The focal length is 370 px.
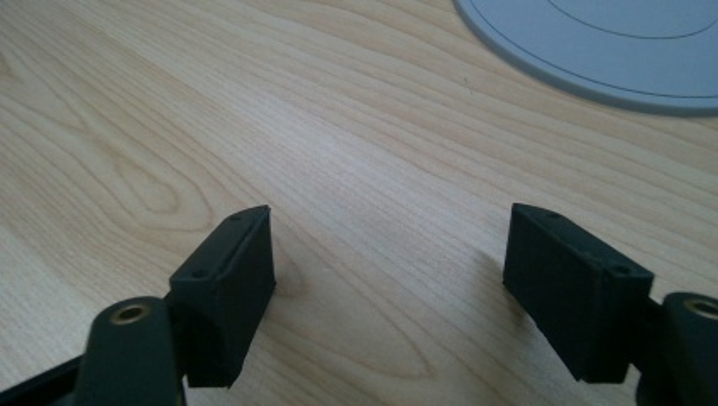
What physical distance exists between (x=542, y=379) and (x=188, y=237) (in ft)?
0.35

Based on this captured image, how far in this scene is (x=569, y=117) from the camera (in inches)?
5.45

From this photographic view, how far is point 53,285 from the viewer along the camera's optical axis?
10.5cm

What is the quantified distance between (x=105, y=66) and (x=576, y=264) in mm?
181

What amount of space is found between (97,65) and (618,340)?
0.640 ft

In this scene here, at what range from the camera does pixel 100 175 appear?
124 millimetres

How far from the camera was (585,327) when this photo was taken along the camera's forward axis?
64 mm

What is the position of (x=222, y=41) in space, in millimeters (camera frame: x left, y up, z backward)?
(59, 70, -160)

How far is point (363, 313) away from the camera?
0.10 m

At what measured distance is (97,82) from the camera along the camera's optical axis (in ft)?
0.48

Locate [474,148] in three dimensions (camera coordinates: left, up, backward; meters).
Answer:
(-0.041, 0.019, -0.131)

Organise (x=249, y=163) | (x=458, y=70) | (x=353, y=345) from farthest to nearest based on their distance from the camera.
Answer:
1. (x=458, y=70)
2. (x=249, y=163)
3. (x=353, y=345)

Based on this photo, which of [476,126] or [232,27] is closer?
[476,126]

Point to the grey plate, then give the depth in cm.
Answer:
(612, 41), 15.2 cm

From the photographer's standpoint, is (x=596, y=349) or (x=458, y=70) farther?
(x=458, y=70)

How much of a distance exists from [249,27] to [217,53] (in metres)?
0.02

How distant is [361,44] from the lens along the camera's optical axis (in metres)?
0.16

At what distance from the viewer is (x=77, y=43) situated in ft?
0.52
